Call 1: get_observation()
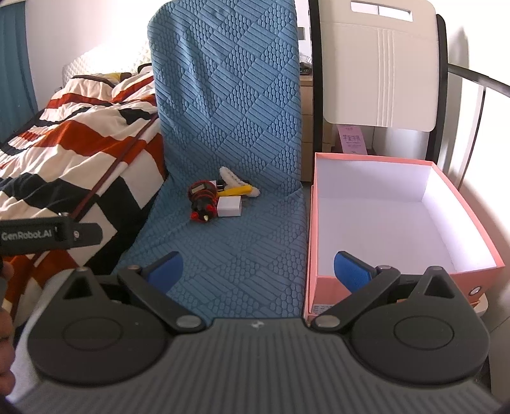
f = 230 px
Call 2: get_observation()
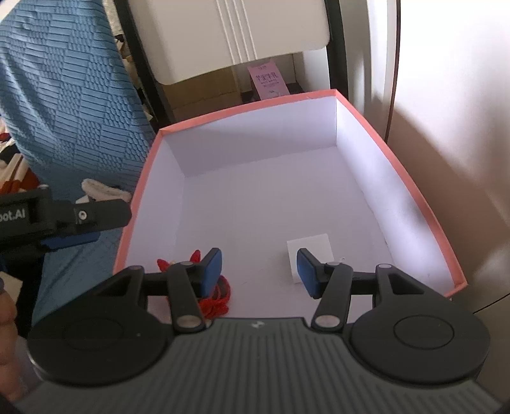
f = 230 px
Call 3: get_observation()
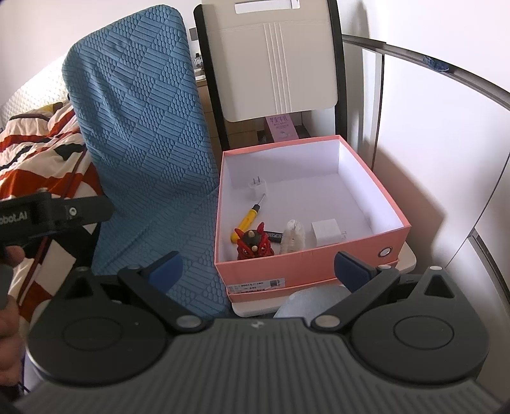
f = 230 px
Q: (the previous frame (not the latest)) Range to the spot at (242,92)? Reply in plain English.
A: Close to 47.8 in.
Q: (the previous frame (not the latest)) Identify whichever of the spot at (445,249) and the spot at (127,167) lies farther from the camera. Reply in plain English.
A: The spot at (127,167), I'd say.
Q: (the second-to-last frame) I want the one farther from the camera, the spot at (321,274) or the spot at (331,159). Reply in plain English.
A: The spot at (331,159) is farther.
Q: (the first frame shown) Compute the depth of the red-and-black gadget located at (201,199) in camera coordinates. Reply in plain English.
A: Maybe 20.5 in.
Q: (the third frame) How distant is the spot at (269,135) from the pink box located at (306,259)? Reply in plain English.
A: About 48.4 in apart.
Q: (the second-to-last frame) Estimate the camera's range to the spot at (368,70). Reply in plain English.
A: 15.1 in.
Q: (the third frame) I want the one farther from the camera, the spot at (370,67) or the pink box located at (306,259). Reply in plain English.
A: Farther: the spot at (370,67)
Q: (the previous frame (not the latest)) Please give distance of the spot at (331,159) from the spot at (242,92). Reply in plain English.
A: Around 38.5 in, point to point.
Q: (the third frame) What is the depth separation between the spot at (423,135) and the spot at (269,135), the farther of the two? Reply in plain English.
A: Depth difference is 42.7 in.
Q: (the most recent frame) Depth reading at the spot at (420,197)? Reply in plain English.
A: It's about 16.2 in away.
